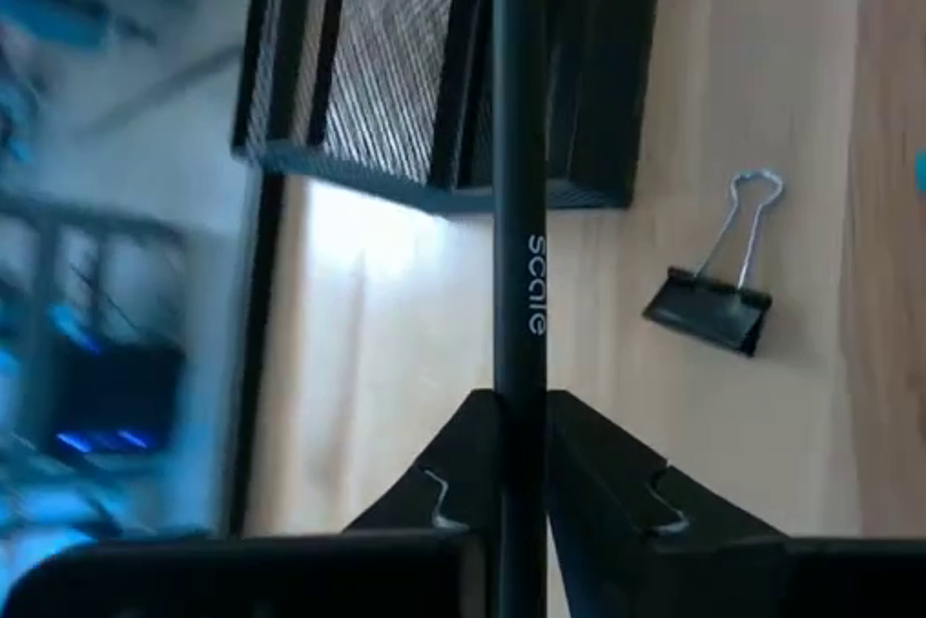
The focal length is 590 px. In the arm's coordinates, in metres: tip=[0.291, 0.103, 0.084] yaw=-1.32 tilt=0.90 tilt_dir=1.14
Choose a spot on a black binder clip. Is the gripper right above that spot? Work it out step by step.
Black binder clip: pixel (709, 299)
Spot straight below the gripper: (755, 421)
Gap right in the picture ≈ -0.009 m
Gap up in the picture ≈ 0.040 m
Picture right, in the arm's axes = (cos(yaw), sin(yaw)) = (cos(-1.32), sin(-1.32)) = (0.248, -0.969)
Picture up, in the arm's axes = (-sin(yaw), cos(yaw)) = (0.969, 0.248)
Move = gap right × picture right + gap up × picture up = -0.009 × (0.248, -0.969) + 0.040 × (0.969, 0.248) = (0.037, 0.019) m
Goal = tip + move = (0.291, 0.103) + (0.037, 0.019) = (0.328, 0.122) m
Length of the move = √(0.037² + 0.019²) = 0.042 m
Lined up (within 0.02 m)? 0.042 ≥ 0.02, so no
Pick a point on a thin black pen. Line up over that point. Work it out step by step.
Thin black pen: pixel (520, 259)
Spot straight below the gripper: (755, 421)
Gap right in the picture ≈ 0.011 m (measured in the arm's xy plane; from this camera angle, the point appears left of the landing spot)
Gap up in the picture ≈ 0.026 m
Picture right, in the arm's axes = (cos(yaw), sin(yaw)) = (cos(-1.32), sin(-1.32)) = (0.248, -0.969)
Picture up, in the arm's axes = (-sin(yaw), cos(yaw)) = (0.969, 0.248)
Move = gap right × picture right + gap up × picture up = 0.011 × (0.248, -0.969) + 0.026 × (0.969, 0.248) = (0.028, -0.004) m
Goal = tip + move = (0.291, 0.103) + (0.028, -0.004) = (0.319, 0.099) m
Length of the move = √(0.028² + (-0.004)²) = 0.028 m
Lined up before moving (within 0.02 m)? 0.028 ≥ 0.02, so no
